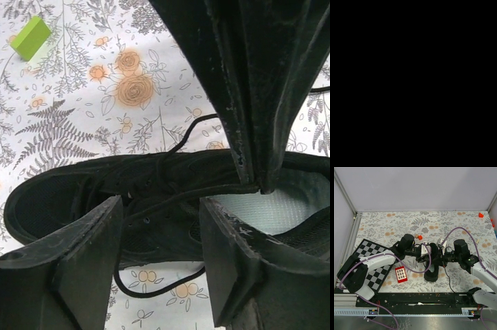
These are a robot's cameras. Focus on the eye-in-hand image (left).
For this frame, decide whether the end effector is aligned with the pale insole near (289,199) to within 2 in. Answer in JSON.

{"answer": false}

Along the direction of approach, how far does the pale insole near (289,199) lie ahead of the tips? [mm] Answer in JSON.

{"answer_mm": 38}

